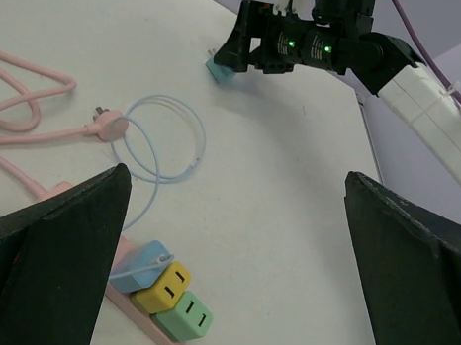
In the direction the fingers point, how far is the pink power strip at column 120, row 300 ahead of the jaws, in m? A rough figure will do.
Approx. 0.03 m
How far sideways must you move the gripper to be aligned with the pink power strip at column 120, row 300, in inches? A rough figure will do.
Left 5 in
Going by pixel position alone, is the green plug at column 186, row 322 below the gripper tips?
Yes
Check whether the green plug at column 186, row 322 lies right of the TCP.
No
